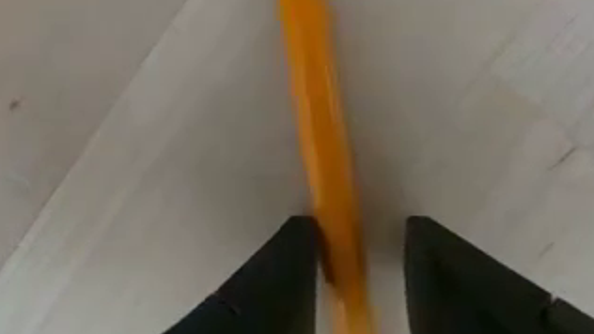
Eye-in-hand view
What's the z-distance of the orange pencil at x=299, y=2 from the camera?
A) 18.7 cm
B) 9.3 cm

B

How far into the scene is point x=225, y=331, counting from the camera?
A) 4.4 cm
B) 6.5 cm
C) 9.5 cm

B

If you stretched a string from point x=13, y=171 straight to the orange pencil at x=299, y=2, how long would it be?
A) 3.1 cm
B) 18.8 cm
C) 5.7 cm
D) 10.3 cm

C

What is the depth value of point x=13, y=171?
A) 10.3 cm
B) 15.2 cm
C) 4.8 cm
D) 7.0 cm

A

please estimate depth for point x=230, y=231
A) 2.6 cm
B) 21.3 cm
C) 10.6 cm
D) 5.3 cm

C

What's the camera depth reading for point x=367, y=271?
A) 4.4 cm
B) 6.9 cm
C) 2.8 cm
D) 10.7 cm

D

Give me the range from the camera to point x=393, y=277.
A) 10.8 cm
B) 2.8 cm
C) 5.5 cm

A

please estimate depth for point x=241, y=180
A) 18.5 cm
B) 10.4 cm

B

